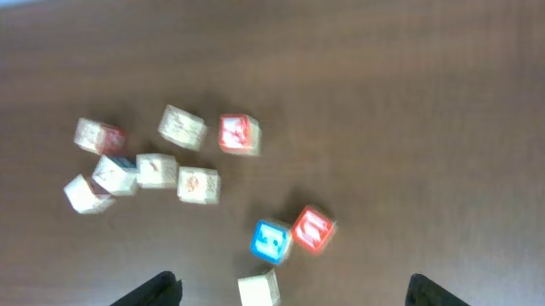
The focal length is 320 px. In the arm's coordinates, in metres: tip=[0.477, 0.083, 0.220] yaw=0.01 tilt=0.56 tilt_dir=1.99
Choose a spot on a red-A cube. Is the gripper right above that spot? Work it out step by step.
Red-A cube: pixel (314, 228)
Going straight down, the gripper lands at: (347, 227)
Gap right in the image ≈ -0.028 m
Gap up in the image ≈ 0.001 m
Image right, in the arm's axes = (cos(yaw), sin(yaw)) = (cos(0.01), sin(0.01)) = (1.000, 0.010)
Image up, in the arm's axes = (-sin(yaw), cos(yaw)) = (-0.010, 1.000)
Move = gap right · image right + gap up · image up = -0.028 · (1.000, 0.010) + 0.001 · (-0.010, 1.000) = (-0.028, 0.001) m
Goal = tip + move = (0.477, 0.083) + (-0.028, 0.001) = (0.449, 0.084) m
Distance to move = √((-0.028)² + 0.001²) = 0.028 m
Lined up (within 0.02 m)? 0.028 ≥ 0.02, so no
